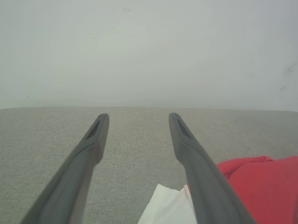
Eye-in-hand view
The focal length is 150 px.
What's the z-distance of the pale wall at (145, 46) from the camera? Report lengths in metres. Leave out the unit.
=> 0.534
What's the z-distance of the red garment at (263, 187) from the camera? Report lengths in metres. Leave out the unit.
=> 0.207
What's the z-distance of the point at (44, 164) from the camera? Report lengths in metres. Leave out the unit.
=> 0.245
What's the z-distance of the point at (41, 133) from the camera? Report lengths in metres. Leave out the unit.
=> 0.308
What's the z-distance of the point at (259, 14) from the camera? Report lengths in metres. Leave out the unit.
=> 0.528
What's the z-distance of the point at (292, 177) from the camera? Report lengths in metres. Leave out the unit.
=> 0.203
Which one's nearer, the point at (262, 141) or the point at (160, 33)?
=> point at (262, 141)
